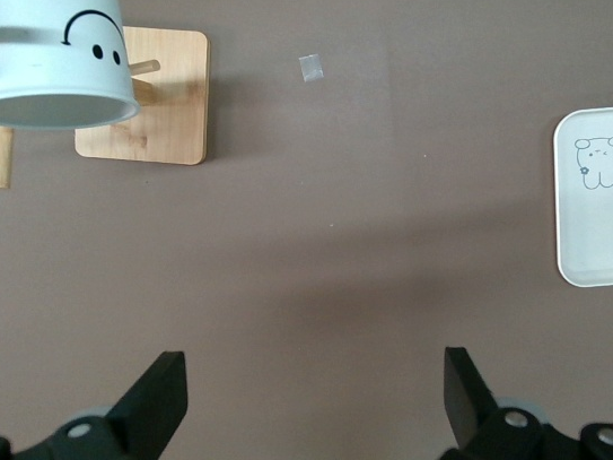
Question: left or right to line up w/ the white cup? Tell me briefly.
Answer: Pretty sure it's left.

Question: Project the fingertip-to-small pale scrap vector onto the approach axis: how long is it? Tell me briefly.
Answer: 382 mm.

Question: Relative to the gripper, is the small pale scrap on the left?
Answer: Yes.

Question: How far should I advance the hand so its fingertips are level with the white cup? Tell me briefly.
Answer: About 100 mm along the axis.

